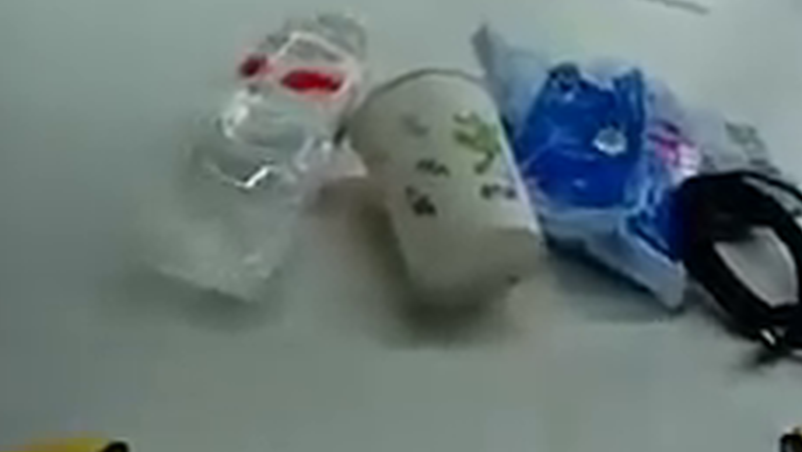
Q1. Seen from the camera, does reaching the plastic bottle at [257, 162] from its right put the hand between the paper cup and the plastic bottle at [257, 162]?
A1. yes

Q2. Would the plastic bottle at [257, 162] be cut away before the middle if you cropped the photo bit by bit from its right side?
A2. no

